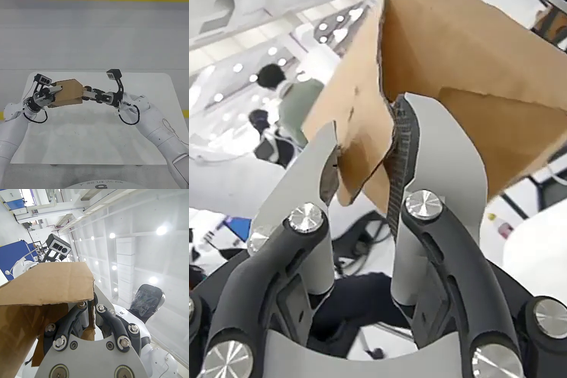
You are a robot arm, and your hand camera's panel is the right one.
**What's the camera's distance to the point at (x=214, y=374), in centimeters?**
6.3 cm.

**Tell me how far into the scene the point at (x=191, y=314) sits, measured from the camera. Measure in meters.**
0.073 m.

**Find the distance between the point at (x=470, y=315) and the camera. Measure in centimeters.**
7.1 cm.

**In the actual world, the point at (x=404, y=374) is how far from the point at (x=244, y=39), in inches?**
226.4 in.

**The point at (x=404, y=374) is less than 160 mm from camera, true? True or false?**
True.

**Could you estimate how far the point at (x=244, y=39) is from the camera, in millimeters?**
5024 mm.

